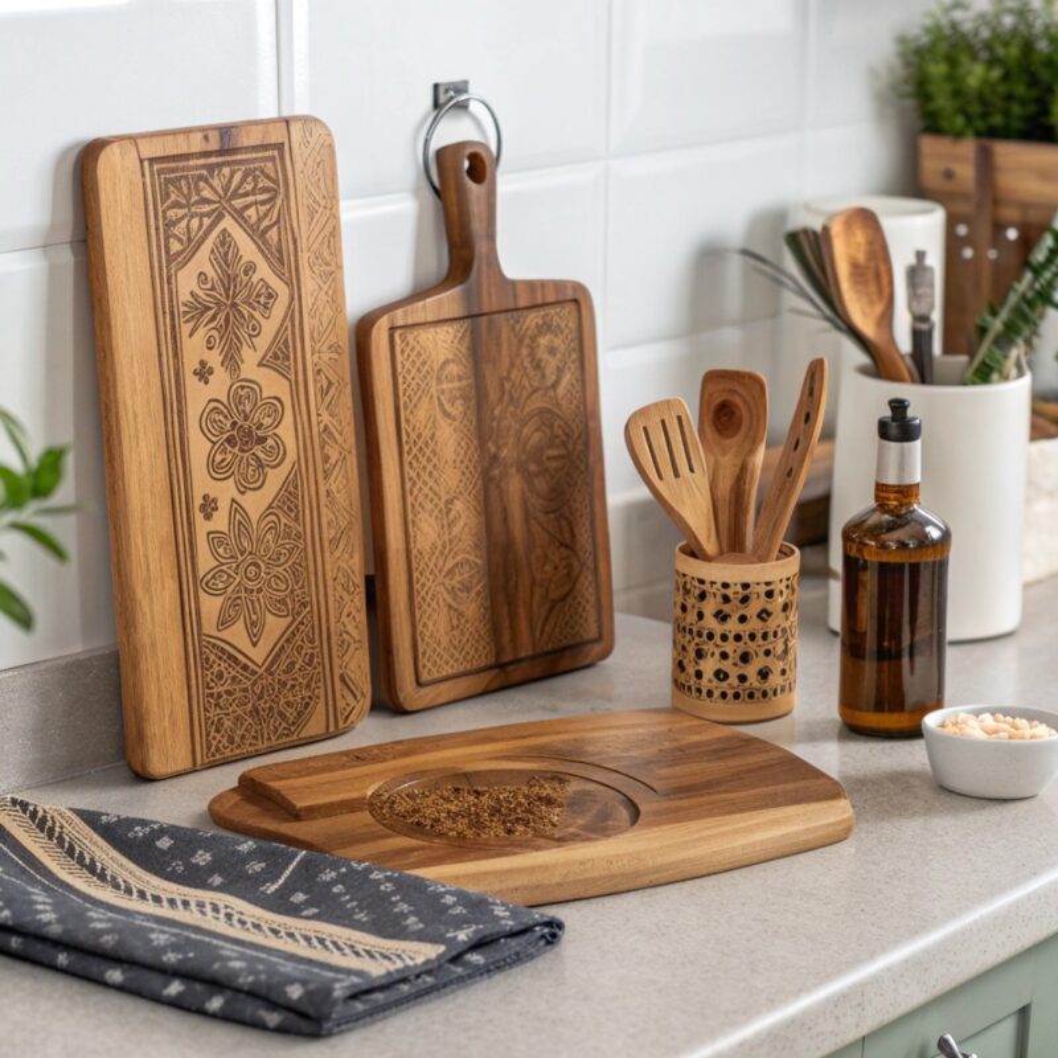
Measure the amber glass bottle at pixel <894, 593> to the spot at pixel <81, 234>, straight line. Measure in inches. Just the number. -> 23.1
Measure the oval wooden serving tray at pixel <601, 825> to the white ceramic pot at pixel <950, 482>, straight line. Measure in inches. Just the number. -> 18.9
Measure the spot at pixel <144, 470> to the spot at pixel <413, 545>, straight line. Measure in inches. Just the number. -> 9.2
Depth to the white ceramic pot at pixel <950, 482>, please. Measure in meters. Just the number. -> 2.097
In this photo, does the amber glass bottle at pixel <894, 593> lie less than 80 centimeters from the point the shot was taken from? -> Nope
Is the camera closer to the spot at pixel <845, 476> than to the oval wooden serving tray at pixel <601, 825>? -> Nope
